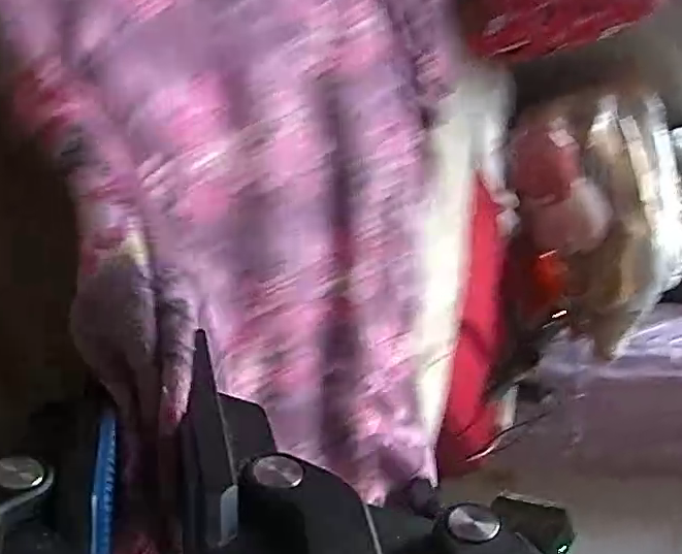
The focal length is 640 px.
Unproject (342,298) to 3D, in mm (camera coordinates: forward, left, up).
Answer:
(351, -1, -12)

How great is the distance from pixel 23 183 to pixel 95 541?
11.1cm

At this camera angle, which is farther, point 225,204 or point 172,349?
point 225,204

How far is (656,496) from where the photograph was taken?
7.360 feet

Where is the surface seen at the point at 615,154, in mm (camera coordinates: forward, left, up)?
(1095, -524, 202)

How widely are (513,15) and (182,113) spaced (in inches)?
25.16

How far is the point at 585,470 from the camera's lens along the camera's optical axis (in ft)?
7.534

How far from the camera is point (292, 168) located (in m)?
0.288

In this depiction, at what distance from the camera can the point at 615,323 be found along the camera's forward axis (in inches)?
50.40

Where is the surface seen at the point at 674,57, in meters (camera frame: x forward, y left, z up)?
(1.119, -0.713, 0.397)

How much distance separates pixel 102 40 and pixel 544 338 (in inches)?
48.88

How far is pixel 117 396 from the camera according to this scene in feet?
0.322

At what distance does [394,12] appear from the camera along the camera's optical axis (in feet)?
1.326

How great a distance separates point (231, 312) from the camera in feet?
0.854

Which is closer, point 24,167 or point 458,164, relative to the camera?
point 24,167

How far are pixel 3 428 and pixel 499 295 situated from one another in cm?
111.3

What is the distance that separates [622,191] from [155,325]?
1.169 metres

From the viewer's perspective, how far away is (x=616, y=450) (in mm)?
2166

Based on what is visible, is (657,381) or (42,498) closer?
(42,498)

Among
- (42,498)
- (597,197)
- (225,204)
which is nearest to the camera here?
(42,498)

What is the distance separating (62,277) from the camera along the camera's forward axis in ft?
0.535

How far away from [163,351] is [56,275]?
8.0 centimetres

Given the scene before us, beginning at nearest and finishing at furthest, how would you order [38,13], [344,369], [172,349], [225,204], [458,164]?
[172,349] < [38,13] < [225,204] < [344,369] < [458,164]
